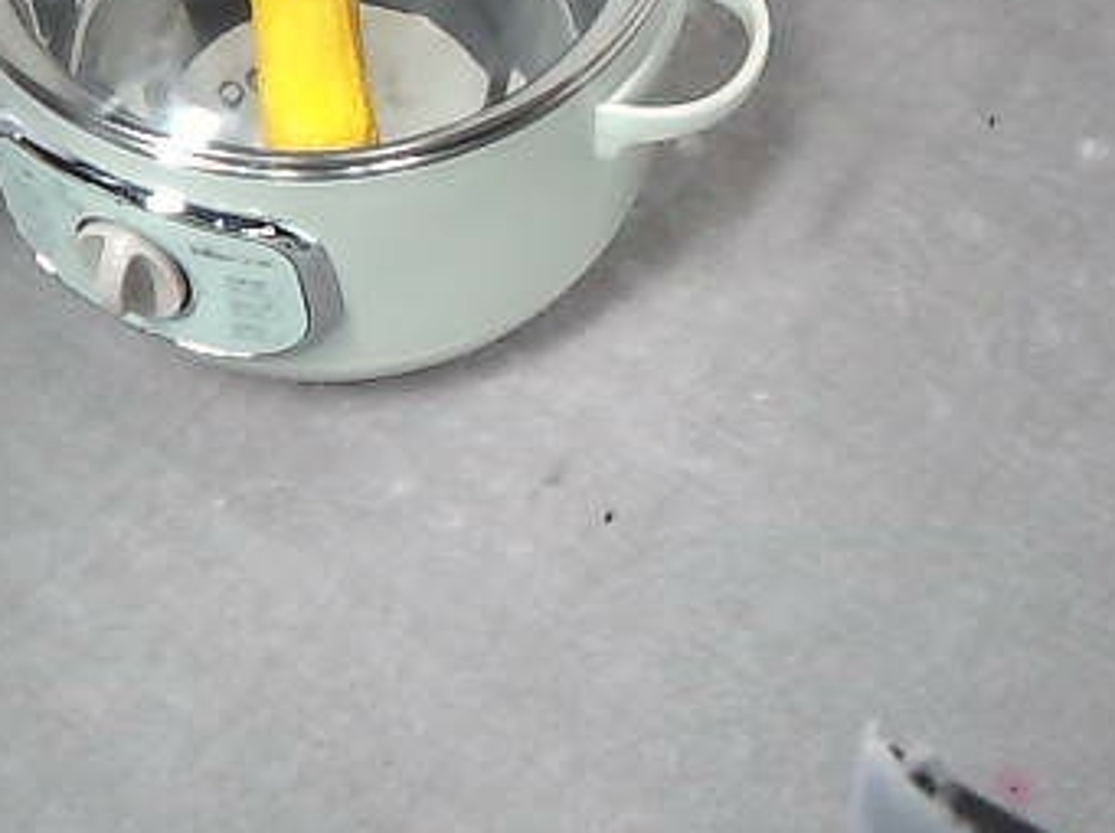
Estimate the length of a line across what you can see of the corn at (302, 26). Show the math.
True span ≈ 3.8 cm
Opposite edges: (254, 32), (361, 19)
Span in pixels = √((361 - 254)² + (32 - 19)²) = 108 px
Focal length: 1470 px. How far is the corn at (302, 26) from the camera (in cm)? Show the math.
Depth = focal length · true span / span in pixels = 1470 · 3.8 / 108 = 51.7 cm
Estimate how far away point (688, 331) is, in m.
0.556
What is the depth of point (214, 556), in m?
0.515
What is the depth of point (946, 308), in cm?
55.9
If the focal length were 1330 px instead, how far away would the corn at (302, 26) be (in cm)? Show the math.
Depth = focal length · true span / span in pixels = 1330 · 3.8 / 108 = 46.8 cm
